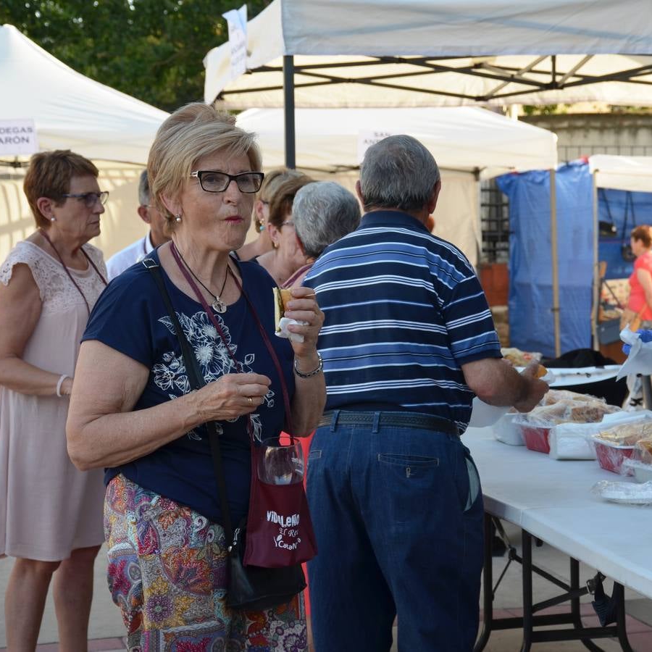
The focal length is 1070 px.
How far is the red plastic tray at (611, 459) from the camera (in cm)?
321.3
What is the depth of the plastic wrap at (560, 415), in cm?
374.8
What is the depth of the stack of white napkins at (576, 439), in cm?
351.6
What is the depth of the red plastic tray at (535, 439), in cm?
372.7
